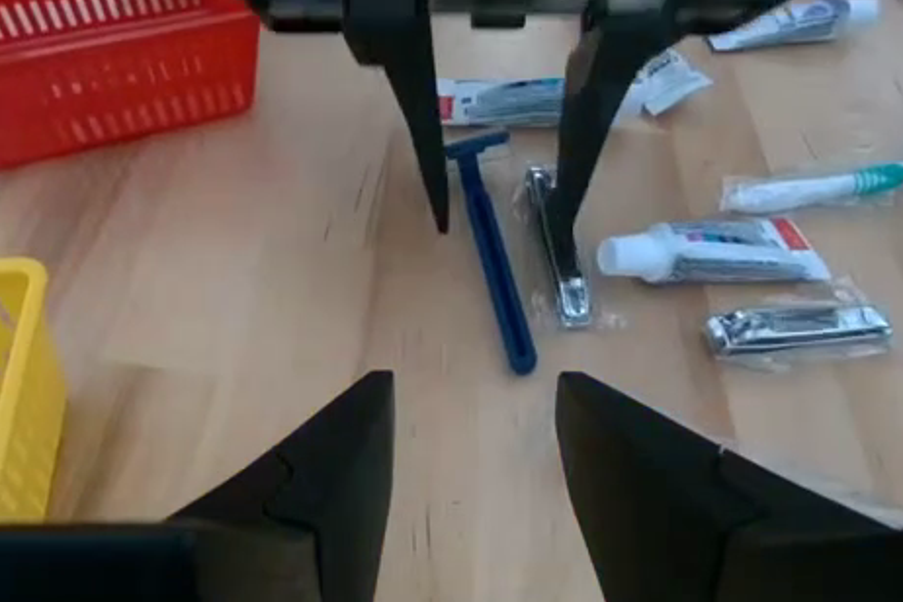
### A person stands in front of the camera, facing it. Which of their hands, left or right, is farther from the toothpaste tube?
right

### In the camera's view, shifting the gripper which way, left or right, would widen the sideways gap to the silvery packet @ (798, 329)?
left

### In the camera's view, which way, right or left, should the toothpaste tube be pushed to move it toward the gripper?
left

